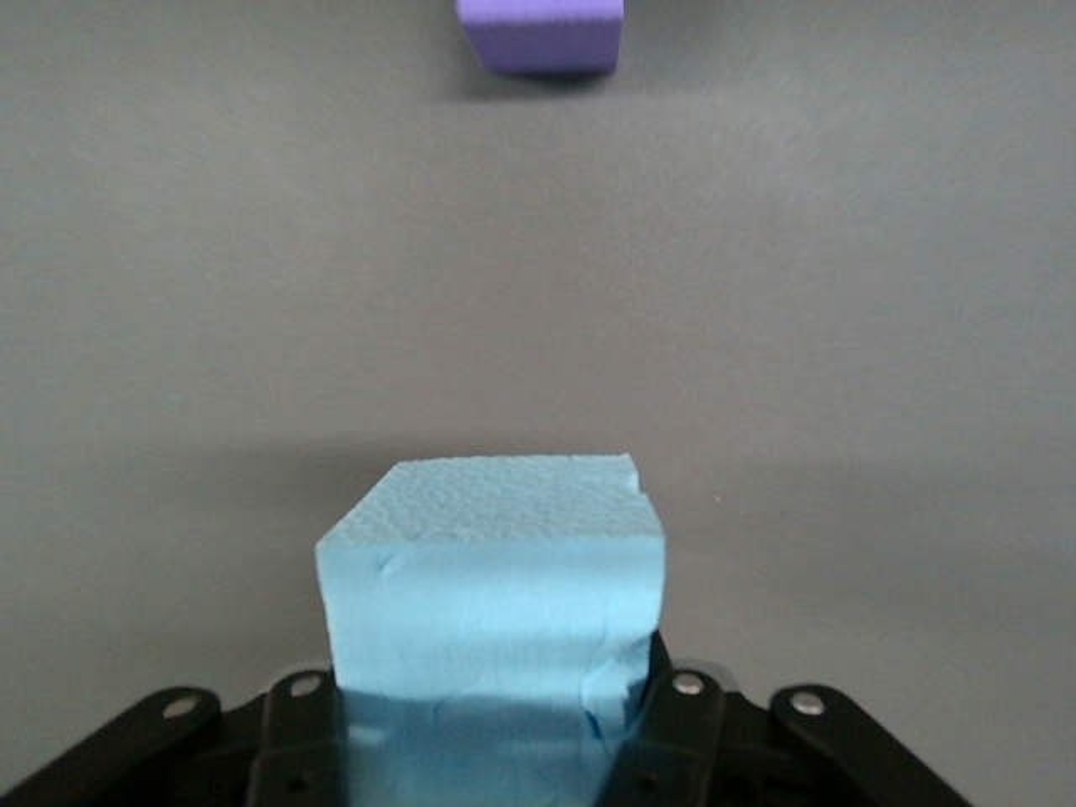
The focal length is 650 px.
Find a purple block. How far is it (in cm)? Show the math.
Pixel: (516, 34)
Opposite edges: (468, 36), (619, 36)
Size in the image = 619 - 468 = 151 px
Actual size ≈ 6.1 cm
Depth = focal length * actual size / size in the image = 650 * 6.1 / 151 = 26.3 cm
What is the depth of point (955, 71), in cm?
28.5
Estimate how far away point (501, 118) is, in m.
0.30
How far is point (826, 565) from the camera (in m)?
0.33
